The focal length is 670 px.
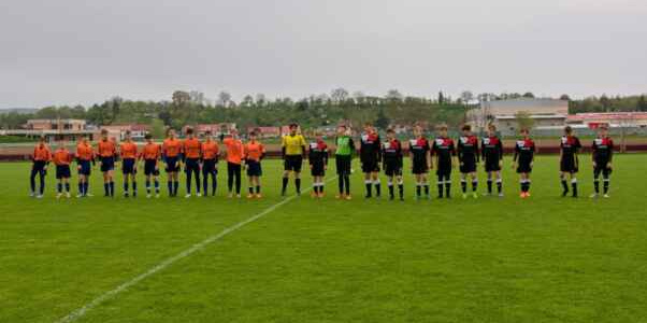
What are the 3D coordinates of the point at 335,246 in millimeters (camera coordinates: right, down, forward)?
(193, 1321, 10445)

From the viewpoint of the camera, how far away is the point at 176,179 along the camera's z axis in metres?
19.7

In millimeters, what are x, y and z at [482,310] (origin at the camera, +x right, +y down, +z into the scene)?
(1566, 1471, 6594)

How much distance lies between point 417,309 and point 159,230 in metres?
7.05

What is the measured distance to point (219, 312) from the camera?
21.7ft

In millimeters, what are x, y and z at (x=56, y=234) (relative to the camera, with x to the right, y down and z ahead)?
(-4896, 1330, 12234)

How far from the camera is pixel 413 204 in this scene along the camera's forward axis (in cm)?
1689

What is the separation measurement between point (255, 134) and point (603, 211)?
30.2 feet

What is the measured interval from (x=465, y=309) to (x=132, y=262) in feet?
16.1

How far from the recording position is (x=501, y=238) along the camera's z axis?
1103cm

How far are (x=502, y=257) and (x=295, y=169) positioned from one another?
10.4 metres

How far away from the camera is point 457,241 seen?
10.7 metres

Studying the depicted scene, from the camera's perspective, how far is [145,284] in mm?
7934

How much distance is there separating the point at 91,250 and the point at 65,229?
109 inches

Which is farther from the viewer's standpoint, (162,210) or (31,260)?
(162,210)

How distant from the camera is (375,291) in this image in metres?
7.44

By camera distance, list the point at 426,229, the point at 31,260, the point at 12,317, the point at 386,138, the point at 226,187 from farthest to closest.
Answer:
the point at 226,187 → the point at 386,138 → the point at 426,229 → the point at 31,260 → the point at 12,317

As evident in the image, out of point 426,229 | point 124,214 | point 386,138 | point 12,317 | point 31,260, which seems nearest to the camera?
point 12,317

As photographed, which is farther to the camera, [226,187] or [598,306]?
[226,187]

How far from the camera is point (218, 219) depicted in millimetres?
14125

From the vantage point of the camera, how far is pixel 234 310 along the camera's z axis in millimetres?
6699

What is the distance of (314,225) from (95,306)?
6.31m

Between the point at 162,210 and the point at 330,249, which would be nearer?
the point at 330,249
